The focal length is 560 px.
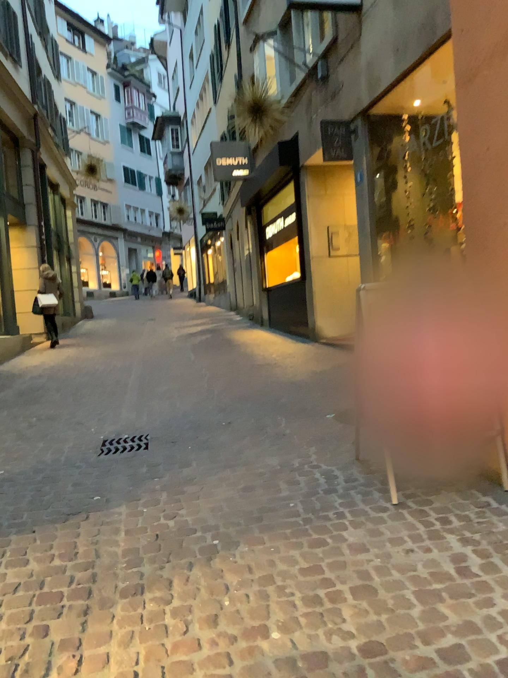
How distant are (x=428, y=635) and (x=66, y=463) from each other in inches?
106

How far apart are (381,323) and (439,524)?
1062 mm

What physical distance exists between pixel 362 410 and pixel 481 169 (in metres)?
2.25

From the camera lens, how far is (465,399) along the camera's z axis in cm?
305

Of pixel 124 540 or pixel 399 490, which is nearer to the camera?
pixel 124 540

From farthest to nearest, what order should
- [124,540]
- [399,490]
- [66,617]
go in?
[399,490]
[124,540]
[66,617]

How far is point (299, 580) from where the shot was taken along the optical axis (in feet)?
7.38

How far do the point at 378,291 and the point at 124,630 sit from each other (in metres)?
2.01

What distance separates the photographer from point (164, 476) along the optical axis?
11.4 ft

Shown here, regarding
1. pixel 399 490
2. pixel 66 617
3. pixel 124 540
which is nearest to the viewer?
pixel 66 617

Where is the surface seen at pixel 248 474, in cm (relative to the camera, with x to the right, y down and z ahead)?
(-3, 87, 344)

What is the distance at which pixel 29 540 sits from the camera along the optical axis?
8.97ft

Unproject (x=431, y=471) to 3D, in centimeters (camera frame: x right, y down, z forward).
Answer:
(102, 80, 322)

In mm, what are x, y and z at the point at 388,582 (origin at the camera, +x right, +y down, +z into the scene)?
(529, 975, 2182)

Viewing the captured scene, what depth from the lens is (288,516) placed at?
2818 millimetres

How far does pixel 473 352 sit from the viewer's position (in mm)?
3070

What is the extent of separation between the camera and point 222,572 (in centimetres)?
235

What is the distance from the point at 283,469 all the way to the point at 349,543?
102 cm

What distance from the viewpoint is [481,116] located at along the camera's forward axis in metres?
2.96

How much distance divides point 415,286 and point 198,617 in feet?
6.41

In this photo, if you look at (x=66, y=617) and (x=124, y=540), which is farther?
(x=124, y=540)

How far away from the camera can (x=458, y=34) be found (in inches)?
118
